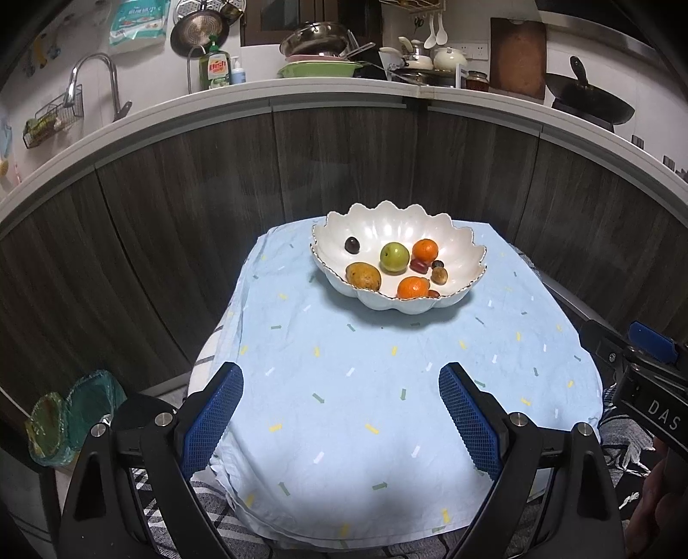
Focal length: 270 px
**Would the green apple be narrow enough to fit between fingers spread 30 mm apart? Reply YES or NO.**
NO

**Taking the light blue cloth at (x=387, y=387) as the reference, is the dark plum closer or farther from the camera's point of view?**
farther

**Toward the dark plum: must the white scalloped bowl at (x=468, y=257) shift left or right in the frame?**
left

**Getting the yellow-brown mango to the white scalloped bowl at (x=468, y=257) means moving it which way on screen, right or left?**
right

